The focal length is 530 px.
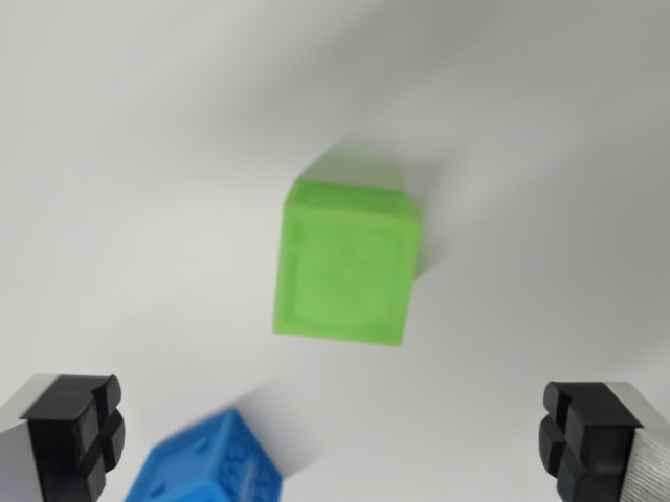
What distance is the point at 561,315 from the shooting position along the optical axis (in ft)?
0.877

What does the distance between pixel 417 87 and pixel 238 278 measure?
0.124m

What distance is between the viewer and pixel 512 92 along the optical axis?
0.775 ft

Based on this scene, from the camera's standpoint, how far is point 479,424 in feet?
0.938

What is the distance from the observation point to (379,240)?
20.1 cm

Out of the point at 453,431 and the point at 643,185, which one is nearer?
the point at 643,185

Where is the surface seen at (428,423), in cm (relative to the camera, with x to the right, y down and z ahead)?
(4.6, 9.2, 28.6)

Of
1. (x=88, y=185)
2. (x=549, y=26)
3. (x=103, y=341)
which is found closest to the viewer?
(x=549, y=26)

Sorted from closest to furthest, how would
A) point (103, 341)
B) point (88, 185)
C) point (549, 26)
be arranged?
point (549, 26)
point (88, 185)
point (103, 341)

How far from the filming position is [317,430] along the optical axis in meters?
0.287

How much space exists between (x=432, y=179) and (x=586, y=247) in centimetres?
8.2

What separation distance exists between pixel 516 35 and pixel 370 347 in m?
0.161

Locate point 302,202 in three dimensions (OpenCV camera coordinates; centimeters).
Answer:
(-1.6, -2.0, 20.5)

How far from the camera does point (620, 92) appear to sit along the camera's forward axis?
0.236m

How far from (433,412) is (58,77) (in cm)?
24.3

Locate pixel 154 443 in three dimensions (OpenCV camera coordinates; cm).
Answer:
(-10.3, 10.4, 29.0)

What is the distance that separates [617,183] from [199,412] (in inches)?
9.38

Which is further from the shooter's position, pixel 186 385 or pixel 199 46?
pixel 186 385

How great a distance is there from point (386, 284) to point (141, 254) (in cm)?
12.7

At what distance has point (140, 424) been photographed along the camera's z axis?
28.7cm

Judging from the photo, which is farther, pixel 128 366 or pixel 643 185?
pixel 128 366

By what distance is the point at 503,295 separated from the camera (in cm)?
26.4

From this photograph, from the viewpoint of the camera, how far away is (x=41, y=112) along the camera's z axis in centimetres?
24.0
